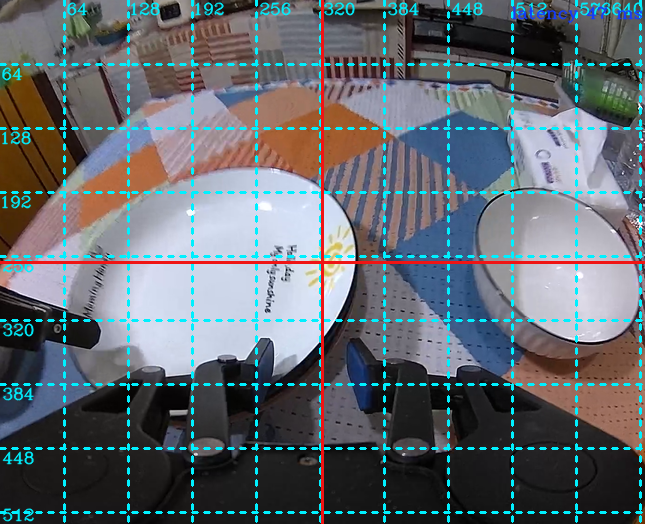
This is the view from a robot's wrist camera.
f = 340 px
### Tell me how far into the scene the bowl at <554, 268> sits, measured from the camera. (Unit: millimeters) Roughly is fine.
208

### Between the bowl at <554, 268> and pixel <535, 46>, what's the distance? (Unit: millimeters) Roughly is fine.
1207

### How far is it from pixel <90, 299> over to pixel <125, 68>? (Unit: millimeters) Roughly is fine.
1542

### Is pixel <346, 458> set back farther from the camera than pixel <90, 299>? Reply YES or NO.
NO

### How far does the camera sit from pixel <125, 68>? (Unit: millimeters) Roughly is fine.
1218

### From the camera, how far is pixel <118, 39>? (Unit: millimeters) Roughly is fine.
1305

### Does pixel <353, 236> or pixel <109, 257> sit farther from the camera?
pixel <109, 257>

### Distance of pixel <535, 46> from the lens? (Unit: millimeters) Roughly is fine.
896

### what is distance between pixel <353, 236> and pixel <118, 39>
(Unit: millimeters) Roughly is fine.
1933

